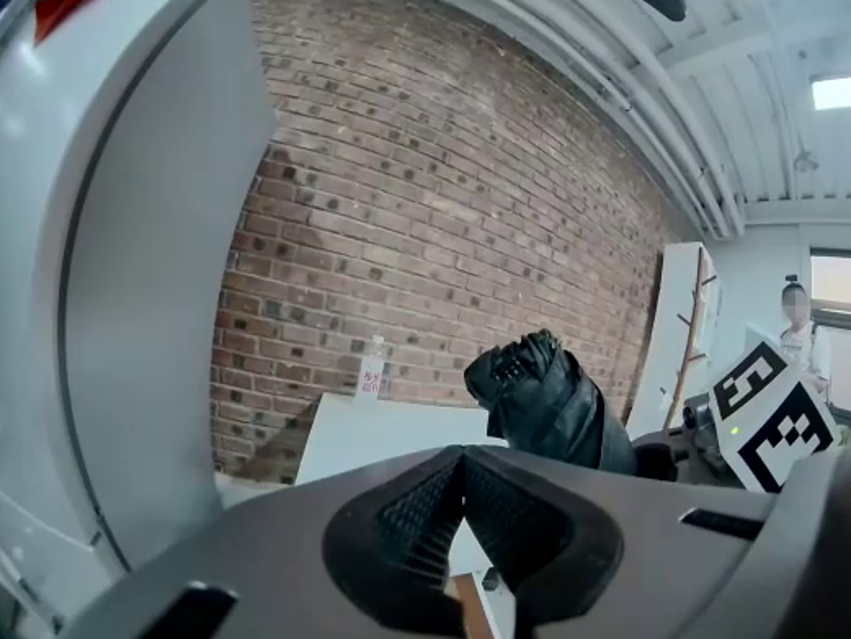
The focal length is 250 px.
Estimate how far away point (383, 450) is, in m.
0.521
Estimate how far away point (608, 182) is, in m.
1.117
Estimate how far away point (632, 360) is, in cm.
140.3
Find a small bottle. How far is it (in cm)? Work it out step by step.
Location: (369, 379)
Edges: (366, 399), (378, 335)
Size in pixels = √((378 − 366)² + (399 − 335)²) = 65 px
Real size ≈ 18.7 cm
Depth = focal length × real size ÷ size in pixels = 250 × 18.7 ÷ 65 = 71.9 cm
